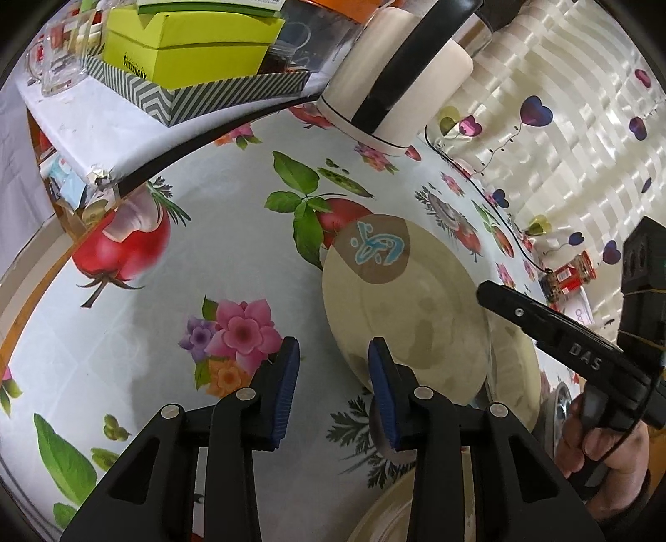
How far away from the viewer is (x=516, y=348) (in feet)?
0.693

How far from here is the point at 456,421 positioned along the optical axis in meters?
0.061

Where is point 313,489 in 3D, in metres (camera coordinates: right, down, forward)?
(-0.009, 0.105, 0.097)

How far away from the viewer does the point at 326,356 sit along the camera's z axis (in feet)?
0.447

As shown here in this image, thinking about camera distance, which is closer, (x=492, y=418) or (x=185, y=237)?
(x=492, y=418)

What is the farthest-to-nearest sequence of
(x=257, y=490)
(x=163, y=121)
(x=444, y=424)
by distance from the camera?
(x=163, y=121) > (x=257, y=490) > (x=444, y=424)

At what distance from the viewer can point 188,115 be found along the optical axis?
168 millimetres

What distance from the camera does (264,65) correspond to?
232mm

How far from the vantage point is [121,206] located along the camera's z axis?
0.111 metres

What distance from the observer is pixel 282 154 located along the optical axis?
0.198 m

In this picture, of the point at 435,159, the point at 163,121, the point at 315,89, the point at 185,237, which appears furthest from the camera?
the point at 435,159

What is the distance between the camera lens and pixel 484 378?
0.154 m

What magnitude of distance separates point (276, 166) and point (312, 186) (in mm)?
33

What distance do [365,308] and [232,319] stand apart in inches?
3.03

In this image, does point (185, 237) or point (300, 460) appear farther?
point (185, 237)

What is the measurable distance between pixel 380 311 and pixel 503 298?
0.291 ft

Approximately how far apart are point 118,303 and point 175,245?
1.81 inches

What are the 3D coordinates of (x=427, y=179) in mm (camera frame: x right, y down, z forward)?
(134, -140, 320)

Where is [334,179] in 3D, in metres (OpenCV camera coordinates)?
(0.003, -0.089, 0.213)

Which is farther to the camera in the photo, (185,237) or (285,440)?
(185,237)

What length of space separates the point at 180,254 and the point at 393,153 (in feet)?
0.924

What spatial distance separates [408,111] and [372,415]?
30.2 cm

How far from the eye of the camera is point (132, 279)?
0.103 metres
